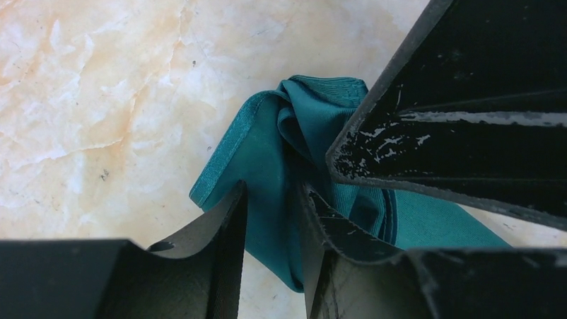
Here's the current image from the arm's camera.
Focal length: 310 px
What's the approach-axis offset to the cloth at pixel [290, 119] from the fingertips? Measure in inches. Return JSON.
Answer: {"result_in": 0.9}
